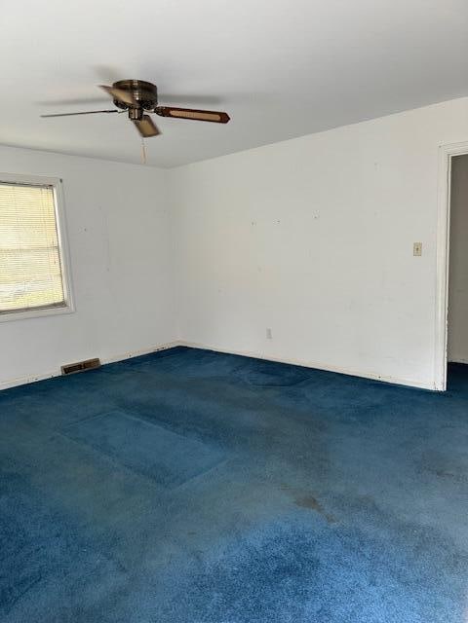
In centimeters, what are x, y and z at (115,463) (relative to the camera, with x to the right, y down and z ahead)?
(-78, 100, 280)

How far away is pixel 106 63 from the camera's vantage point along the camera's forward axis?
2.47 m

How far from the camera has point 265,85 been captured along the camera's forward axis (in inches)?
113

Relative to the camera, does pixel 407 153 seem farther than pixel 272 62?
Yes

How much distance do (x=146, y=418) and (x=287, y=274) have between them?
7.21ft

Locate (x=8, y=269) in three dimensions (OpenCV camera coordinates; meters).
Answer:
(-2.33, -0.44, 4.40)

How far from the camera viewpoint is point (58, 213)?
4.72 m

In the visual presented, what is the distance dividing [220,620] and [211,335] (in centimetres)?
423

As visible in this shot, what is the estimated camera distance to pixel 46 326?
186 inches

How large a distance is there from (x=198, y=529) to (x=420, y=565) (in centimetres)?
101

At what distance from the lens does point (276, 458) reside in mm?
2779

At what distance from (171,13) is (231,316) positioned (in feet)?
12.3

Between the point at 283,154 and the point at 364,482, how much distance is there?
133 inches

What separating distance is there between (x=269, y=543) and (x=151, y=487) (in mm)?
834

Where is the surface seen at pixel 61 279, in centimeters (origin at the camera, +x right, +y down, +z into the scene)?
(-196, -36, 484)

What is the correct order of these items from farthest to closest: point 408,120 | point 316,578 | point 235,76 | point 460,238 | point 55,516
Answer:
point 460,238 > point 408,120 > point 235,76 > point 55,516 > point 316,578

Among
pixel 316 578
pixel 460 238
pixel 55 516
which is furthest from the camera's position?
pixel 460 238

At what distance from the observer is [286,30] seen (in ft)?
7.07

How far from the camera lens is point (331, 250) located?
14.2 feet

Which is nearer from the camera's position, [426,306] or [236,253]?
[426,306]

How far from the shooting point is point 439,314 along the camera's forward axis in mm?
3680

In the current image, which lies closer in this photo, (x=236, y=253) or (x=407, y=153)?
(x=407, y=153)

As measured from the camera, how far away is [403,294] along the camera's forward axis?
12.7ft
